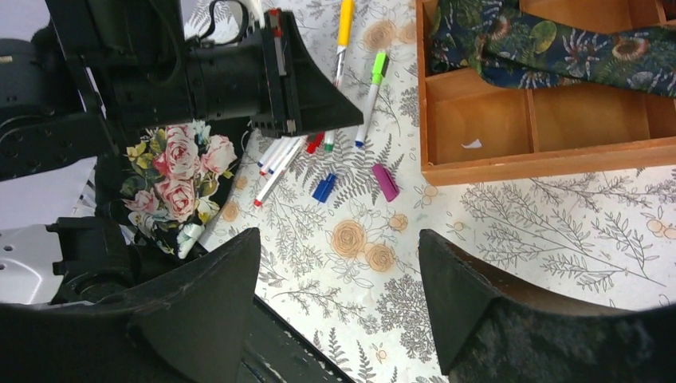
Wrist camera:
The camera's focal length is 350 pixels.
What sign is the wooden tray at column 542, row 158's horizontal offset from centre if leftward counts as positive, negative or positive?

negative

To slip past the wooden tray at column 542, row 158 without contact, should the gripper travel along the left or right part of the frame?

left

